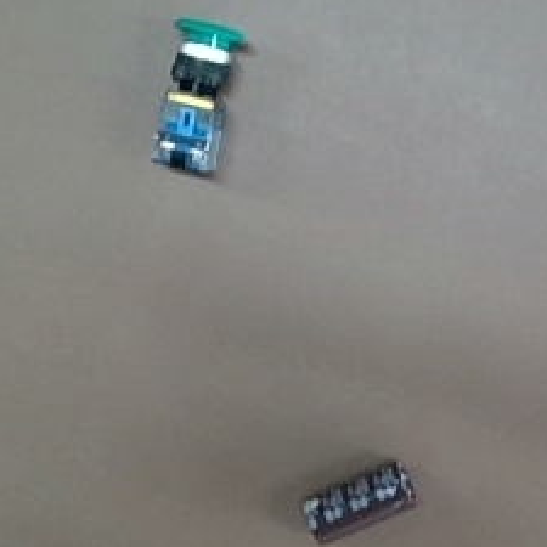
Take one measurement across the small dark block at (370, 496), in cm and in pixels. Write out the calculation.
True size ≈ 6.5 cm
Opposite edges: (307, 523), (410, 480)
Apparent size = √((410 - 307)² + (523 - 480)²) = 112 px
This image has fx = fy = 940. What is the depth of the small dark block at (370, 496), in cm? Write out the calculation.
Depth = focal length · true size / apparent size = 940 · 6.5 / 112 = 54.6 cm
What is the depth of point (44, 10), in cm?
52.6
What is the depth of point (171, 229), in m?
0.546
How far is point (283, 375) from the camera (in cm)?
56.0
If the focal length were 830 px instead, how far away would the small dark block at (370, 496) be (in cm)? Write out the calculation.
Depth = focal length · true size / apparent size = 830 · 6.5 / 112 = 48.2 cm
